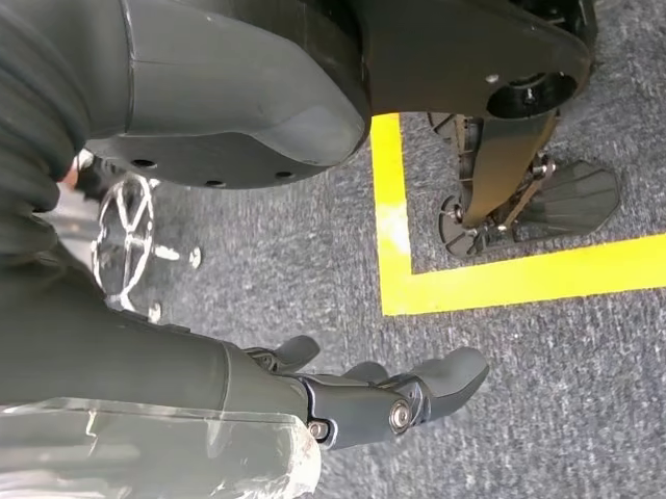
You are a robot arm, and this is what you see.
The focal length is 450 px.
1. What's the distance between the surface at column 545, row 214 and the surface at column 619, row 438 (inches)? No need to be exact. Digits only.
14
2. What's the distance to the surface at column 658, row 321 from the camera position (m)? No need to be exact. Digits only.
0.61
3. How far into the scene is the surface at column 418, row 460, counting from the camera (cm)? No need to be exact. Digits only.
83
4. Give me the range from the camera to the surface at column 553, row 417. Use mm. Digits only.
684
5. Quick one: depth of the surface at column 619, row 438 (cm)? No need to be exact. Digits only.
62
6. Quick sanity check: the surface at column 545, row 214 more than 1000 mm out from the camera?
no
